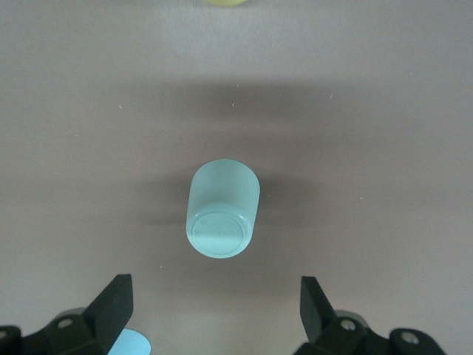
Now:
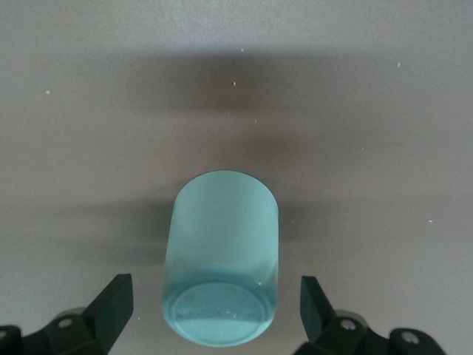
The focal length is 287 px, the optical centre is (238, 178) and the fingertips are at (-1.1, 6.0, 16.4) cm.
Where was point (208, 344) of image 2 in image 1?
[211, 255]
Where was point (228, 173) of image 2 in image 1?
[228, 160]
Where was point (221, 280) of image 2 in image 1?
[221, 211]
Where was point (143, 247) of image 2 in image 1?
[169, 209]
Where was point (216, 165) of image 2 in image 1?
[221, 155]
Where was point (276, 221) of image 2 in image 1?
[258, 192]
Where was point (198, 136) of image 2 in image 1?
[210, 136]
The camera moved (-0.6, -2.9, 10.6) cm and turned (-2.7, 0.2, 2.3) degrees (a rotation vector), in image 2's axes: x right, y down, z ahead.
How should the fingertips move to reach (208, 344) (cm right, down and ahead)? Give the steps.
Match in image 1: (211, 255)
Lens distortion: small
Without the rotation = (211, 255) rotated by (2.7, -0.2, -2.3) degrees = (213, 242)
Disparity in y = 242 - 344 = -102 px
Pixels from centre = 242 - 178 = 64 px
Depth = (focal length * move down - pixels from centre * move ahead) / disparity = (287 * (-2.9) - 64 * 10.6) / (-102) = (-832.3 - 678.4) / (-102) = -1510.7 / (-102) = 14.8 cm
Right of the camera = (x - centre x) * depth / focal length = (208 - 238) * 14.8 / 287 = -1.5 cm
Down from the camera = (y - centre y) * depth / focal length = (344 - 178) * 14.8 / 287 = 8.6 cm
Offset = (right, down, depth) - fingertips = (-1.5, 8.6, 14.8) - (-1.1, 6.0, 16.4) = (-0.4, 2.6, -1.6) cm
Between the fingers? no
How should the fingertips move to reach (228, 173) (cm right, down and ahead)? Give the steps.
Match in image 1: (228, 160)
Lens distortion: small
Without the rotation = (228, 160) rotated by (2.7, -0.2, -2.3) degrees = (226, 147)
Disparity in y = 147 - 173 = -26 px
Pixels from centre = 147 - 178 = -31 px
Depth = (focal length * move down - pixels from centre * move ahead) / disparity = (287 * (-2.9) - (-31) * 10.6) / (-26) = (-832.3 - (-328.6)) / (-26) = -503.7 / (-26) = 19.4 cm
Right of the camera = (x - centre x) * depth / focal length = (228 - 238) * 19.4 / 287 = -0.7 cm
Down from the camera = (y - centre y) * depth / focal length = (173 - 178) * 19.4 / 287 = -0.3 cm
Offset = (right, down, depth) - fingertips = (-0.7, -0.3, 19.4) - (-1.1, 6.0, 16.4) = (0.4, -6.3, 3.0) cm
Between the fingers? no
